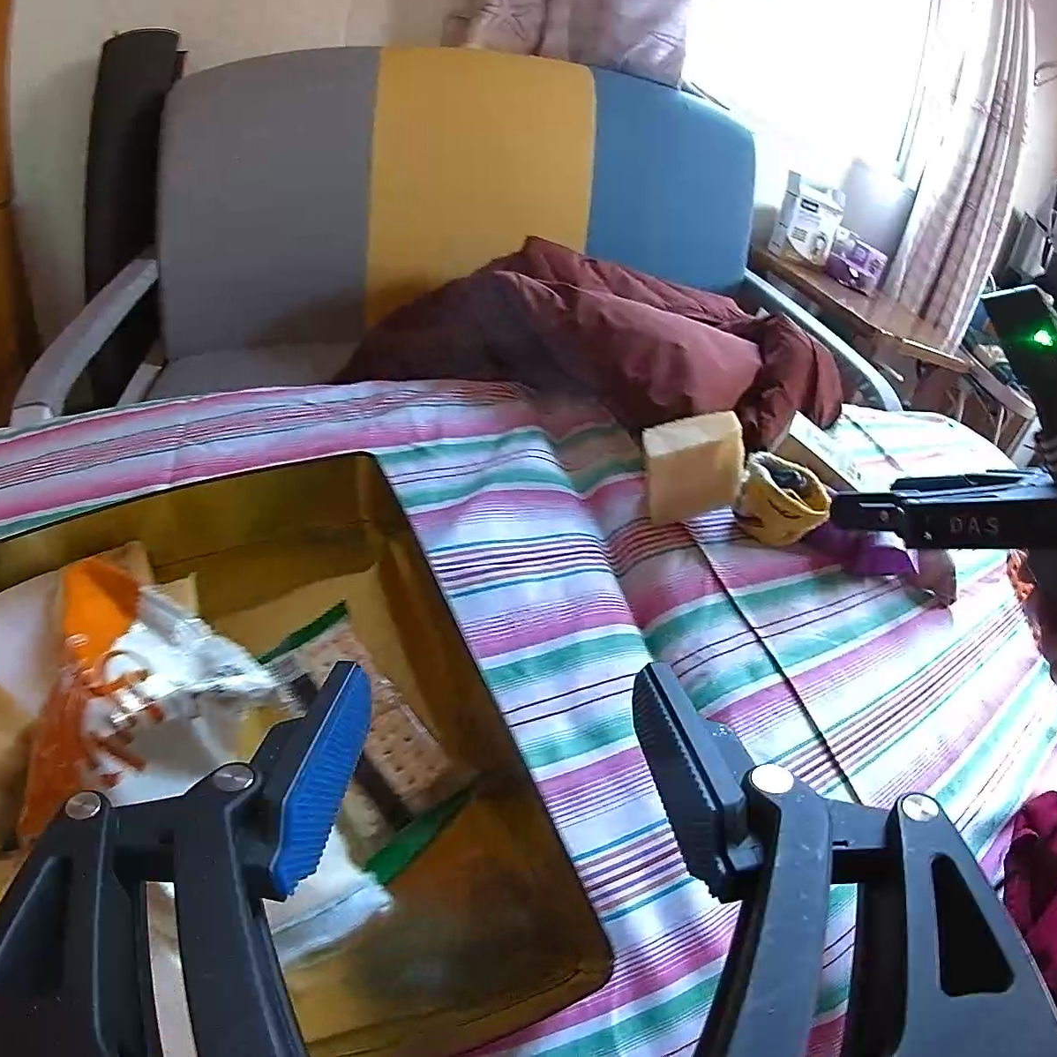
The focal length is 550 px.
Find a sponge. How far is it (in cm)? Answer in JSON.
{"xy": [691, 457], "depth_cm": 32.3}
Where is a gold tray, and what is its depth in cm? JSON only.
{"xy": [491, 939], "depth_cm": 17.0}
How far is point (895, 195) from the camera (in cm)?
114.1
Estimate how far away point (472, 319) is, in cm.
46.6
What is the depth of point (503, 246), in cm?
85.2
